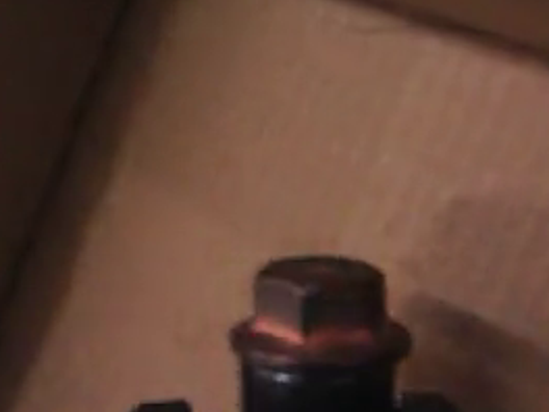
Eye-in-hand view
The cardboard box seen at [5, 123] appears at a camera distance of 16 cm.
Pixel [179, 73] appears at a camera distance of 17 cm.
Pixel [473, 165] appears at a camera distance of 14 cm.
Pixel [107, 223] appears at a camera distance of 17 cm.
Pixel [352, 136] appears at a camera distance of 15 cm.
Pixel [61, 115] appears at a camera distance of 17 cm.
